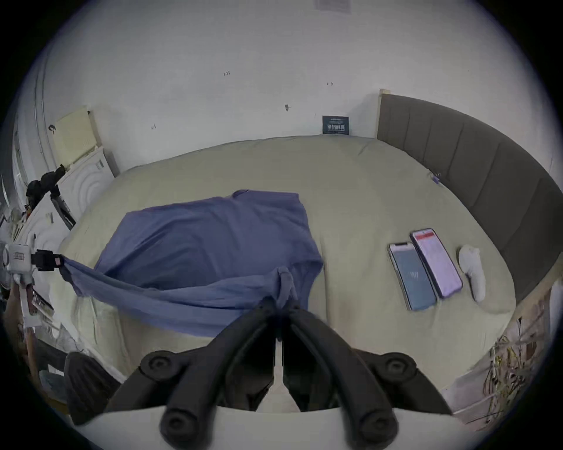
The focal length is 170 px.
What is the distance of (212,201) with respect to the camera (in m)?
0.384

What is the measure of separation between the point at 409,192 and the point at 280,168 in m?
0.432

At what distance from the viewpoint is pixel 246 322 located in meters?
0.074

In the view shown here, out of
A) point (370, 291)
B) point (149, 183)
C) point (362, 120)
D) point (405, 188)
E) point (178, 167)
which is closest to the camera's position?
point (370, 291)

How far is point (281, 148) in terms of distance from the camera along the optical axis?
0.739m

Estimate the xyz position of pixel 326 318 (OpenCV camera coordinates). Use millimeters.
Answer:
(66, 138, 217)

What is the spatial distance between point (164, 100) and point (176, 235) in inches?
43.75

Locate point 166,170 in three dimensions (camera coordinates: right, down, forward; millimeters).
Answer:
(-622, -297, 735)

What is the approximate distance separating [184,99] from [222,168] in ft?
2.330

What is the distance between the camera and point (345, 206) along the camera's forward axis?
1.260 ft

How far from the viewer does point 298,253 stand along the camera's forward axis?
27.7 centimetres

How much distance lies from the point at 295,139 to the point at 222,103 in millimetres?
526

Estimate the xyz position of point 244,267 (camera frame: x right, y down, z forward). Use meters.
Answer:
(-0.061, 0.070, 0.265)

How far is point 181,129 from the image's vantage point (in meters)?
0.893

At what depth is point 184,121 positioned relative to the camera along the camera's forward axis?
0.856m

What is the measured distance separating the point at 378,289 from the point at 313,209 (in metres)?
0.226

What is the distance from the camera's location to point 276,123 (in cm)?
92.0

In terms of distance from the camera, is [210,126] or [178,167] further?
[210,126]

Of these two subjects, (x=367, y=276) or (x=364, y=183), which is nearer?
(x=367, y=276)

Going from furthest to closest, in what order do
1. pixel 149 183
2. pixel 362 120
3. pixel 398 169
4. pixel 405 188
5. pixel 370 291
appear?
pixel 362 120 > pixel 149 183 > pixel 398 169 > pixel 405 188 > pixel 370 291

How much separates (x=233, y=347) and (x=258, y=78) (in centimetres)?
113.1

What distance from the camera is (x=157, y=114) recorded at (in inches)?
30.80
